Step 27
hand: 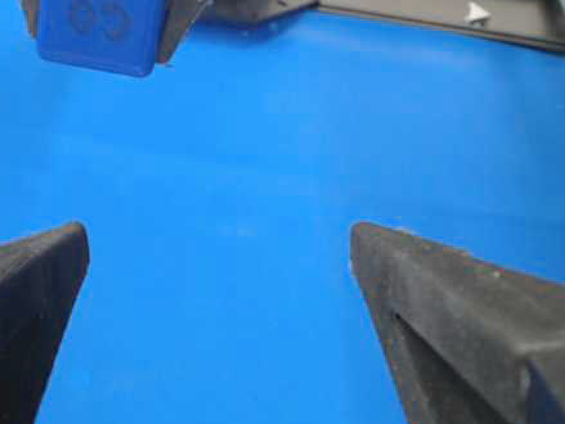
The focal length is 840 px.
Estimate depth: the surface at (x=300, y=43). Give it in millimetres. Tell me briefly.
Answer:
Roughly 738 millimetres from the viewpoint.
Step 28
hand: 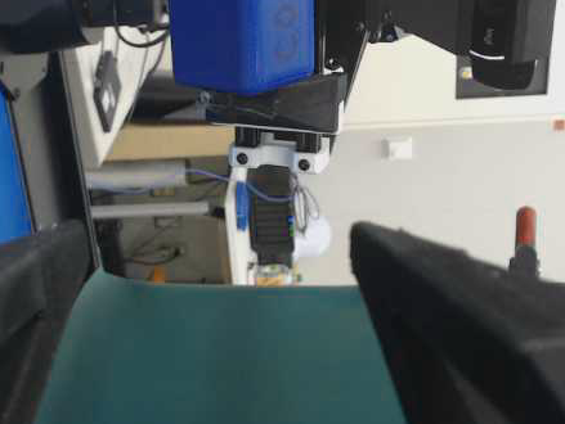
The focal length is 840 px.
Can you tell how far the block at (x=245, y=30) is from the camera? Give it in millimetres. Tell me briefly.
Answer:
282 millimetres or so.
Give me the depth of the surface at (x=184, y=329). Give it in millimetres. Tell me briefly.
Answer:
926 millimetres or so.
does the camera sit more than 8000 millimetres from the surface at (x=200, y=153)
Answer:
nope
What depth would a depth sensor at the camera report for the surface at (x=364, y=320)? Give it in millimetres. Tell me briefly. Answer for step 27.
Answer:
Maybe 509 millimetres.
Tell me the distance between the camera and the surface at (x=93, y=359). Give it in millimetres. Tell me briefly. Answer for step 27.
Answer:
442 millimetres.
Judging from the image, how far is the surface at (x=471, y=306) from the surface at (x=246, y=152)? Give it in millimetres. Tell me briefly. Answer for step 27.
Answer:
About 502 millimetres.
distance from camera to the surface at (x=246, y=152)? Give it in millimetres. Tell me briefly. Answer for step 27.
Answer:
Roughly 608 millimetres from the viewpoint.
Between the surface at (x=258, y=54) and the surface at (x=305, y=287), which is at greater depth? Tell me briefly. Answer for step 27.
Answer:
The surface at (x=258, y=54) is the more distant one.
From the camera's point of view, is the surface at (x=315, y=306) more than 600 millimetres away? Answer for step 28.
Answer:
yep
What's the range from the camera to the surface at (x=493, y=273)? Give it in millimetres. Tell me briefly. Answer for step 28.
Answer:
About 121 millimetres from the camera.
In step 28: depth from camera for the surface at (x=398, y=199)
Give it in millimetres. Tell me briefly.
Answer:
The camera is 3399 millimetres from the surface at (x=398, y=199).
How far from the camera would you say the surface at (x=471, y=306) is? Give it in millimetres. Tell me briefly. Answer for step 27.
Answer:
Its depth is about 111 millimetres.
